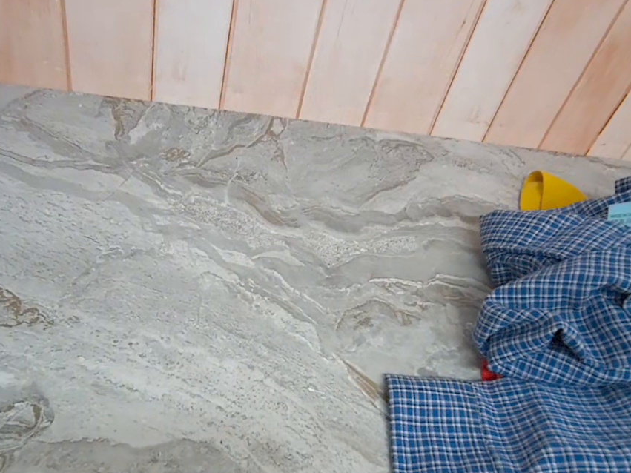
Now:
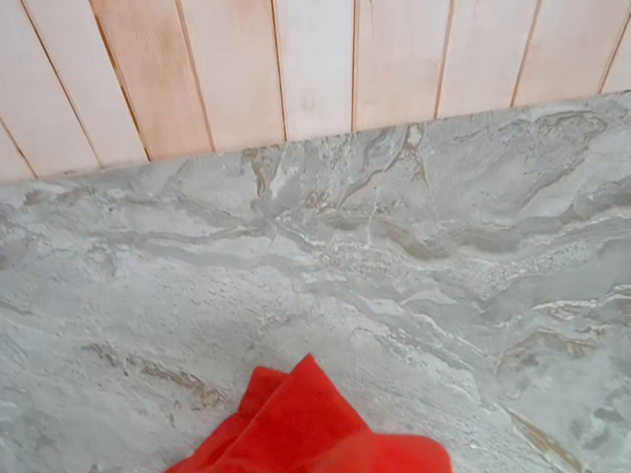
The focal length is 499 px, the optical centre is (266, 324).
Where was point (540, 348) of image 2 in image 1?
[375, 313]
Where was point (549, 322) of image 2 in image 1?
[383, 293]
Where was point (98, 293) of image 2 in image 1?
out of view
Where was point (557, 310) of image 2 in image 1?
[390, 285]
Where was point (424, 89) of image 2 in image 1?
[289, 91]
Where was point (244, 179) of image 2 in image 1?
[101, 120]
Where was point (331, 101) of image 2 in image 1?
[202, 76]
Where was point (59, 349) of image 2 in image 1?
out of view
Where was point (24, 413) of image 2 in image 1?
out of view
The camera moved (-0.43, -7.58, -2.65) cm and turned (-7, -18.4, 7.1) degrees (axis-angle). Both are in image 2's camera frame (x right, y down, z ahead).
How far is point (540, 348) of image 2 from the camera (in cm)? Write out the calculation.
Same point in image 1: (375, 313)
Lens distortion: small
Without the rotation = (375, 313) rotated by (7, 18.4, -7.1) degrees = (558, 219)
Disparity in y = 219 − 348 = -129 px
Pixels from centre = 219 − 324 = -105 px
Depth = (focal length × move down − pixels from centre × move ahead) ÷ disparity = (499 × (-7.58) − (-105) × (-2.65)) ÷ (-129) = (-3782.42 − 278.25) ÷ (-129) = -4060.67 ÷ (-129) = 31.5 cm
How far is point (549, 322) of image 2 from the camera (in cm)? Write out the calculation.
Same point in image 1: (383, 293)
Lens distortion: small
Without the rotation = (383, 293) rotated by (7, 18.4, -7.1) degrees = (567, 194)
Disparity in y = 194 − 322 = -128 px
Pixels from centre = 194 − 324 = -130 px
Depth = (focal length × move down − pixels from centre × move ahead) ÷ disparity = (499 × (-7.58) − (-130) × (-2.65)) ÷ (-128) = (-3782.42 − 344.5) ÷ (-128) = -4126.92 ÷ (-128) = 32.2 cm
